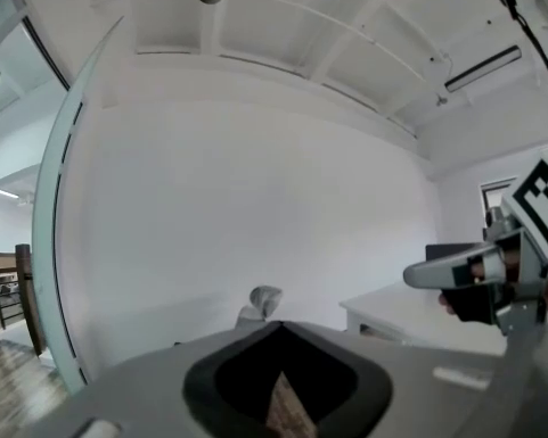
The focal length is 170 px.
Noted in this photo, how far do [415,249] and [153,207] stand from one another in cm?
291.2

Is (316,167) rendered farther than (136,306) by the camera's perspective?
Yes

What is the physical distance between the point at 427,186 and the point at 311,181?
236.1 centimetres

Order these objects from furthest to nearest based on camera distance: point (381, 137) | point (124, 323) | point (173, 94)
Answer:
point (381, 137) > point (173, 94) > point (124, 323)

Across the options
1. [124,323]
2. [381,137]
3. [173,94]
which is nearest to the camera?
[124,323]

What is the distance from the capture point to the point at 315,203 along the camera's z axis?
148.3cm

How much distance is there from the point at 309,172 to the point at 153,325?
5.776ft

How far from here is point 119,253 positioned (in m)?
0.938

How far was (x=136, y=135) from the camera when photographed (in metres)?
1.099

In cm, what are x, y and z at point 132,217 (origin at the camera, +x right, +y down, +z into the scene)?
(-99.7, -3.0, 101.2)

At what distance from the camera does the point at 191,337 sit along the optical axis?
0.989 m

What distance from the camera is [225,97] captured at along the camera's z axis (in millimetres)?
1508

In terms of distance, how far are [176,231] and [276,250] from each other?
2.466 ft

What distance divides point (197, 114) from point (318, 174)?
1185mm

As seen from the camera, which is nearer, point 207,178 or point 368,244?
point 207,178

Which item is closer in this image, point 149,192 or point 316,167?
point 149,192

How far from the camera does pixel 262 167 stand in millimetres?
1384

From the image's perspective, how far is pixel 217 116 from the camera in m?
1.342

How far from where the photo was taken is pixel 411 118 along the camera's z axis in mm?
2473

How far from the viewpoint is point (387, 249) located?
1705 mm

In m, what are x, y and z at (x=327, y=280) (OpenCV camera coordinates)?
(0.474, 0.536, 1.405)

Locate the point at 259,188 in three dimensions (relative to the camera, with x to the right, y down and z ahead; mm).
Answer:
(-116, -244, 1344)

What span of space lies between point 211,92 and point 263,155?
2.964 feet
